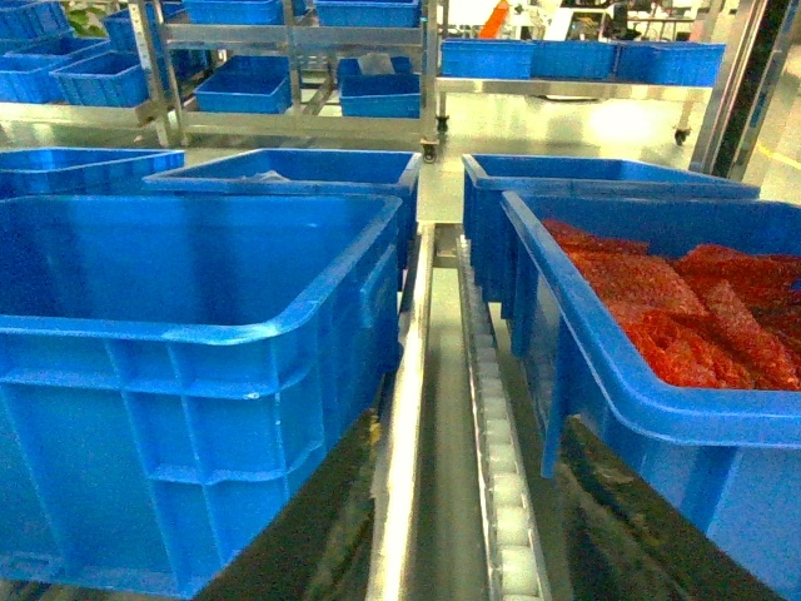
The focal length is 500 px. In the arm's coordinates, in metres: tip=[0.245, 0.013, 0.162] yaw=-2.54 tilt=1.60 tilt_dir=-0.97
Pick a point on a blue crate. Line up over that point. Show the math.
Blue crate: at (195, 343)
Spot straight below the gripper: below the image
Offset right in the image ≈ -0.094 m
Offset up in the image ≈ 0.086 m
Image right, in the arm's axes = (cos(yaw), sin(yaw)) = (cos(-2.54), sin(-2.54)) = (-0.824, -0.566)
Image up, in the arm's axes = (-sin(yaw), cos(yaw)) = (0.566, -0.824)
Move = offset right × image right + offset up × image up = -0.094 × (-0.824, -0.566) + 0.086 × (0.566, -0.824) = (0.126, -0.018) m
New position = tip + move = (0.245, 0.013) + (0.126, -0.018) = (0.371, -0.005) m
Length of the move = √(0.126² + (-0.018)²) = 0.127 m
Lined up to begin with (within 0.02 m)? 0.127 ≥ 0.02, so no
